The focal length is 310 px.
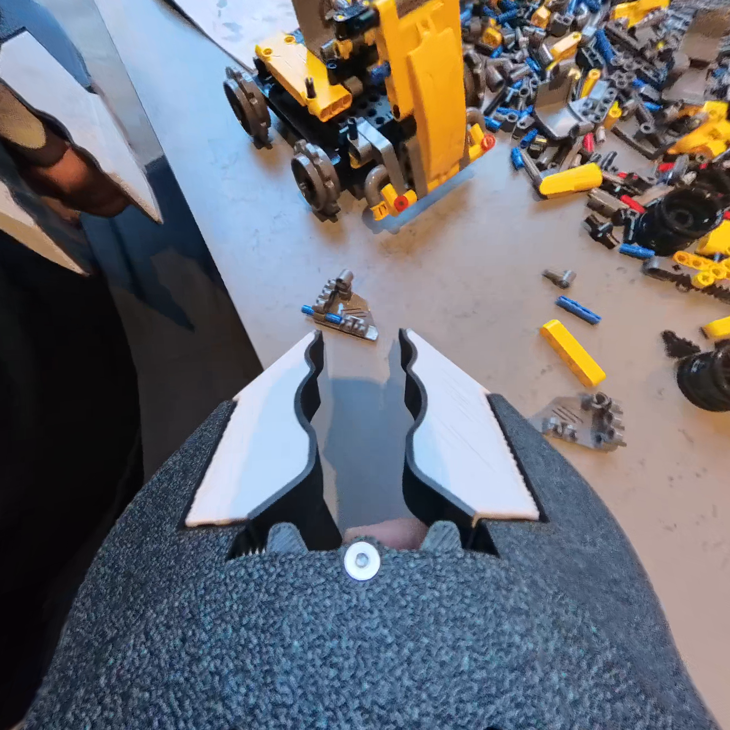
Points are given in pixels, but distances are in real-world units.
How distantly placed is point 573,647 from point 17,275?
318mm

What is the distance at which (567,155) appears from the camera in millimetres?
197

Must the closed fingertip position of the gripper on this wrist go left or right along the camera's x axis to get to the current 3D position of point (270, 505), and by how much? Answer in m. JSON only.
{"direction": "left", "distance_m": 0.019}

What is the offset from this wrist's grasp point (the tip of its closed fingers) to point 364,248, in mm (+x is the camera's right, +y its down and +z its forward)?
(0, -60, 41)

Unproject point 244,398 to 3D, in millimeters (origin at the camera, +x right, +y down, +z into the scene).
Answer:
(-37, 10, 93)

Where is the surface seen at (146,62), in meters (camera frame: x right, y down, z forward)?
(-0.180, -0.248, 0.252)

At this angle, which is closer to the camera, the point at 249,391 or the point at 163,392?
the point at 249,391

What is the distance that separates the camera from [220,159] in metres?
0.22

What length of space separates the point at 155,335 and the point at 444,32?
0.906 feet

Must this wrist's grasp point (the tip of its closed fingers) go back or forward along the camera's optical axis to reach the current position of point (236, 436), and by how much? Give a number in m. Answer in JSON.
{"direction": "back", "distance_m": 0.072}

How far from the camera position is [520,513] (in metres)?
0.06

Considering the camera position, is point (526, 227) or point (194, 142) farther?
point (194, 142)

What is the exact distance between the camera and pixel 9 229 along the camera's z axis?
143 mm

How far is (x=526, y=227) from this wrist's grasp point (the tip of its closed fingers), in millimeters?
129

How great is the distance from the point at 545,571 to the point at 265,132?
10.44 inches

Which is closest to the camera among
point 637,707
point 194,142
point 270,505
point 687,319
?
point 637,707

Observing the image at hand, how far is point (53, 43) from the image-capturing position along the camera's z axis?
0.483 ft

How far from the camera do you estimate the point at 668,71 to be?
19.1 centimetres

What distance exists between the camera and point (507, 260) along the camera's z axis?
185 mm

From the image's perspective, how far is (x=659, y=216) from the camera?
167mm

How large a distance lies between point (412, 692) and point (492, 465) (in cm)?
4.6

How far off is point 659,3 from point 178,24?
0.37 meters

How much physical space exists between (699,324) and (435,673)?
223 millimetres

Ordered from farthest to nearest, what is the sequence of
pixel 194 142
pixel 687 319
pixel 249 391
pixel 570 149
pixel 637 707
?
pixel 194 142 > pixel 570 149 > pixel 687 319 > pixel 249 391 > pixel 637 707

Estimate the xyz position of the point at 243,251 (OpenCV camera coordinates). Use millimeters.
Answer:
(-79, -73, 198)

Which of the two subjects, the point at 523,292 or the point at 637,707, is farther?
the point at 523,292

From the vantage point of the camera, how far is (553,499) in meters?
0.07
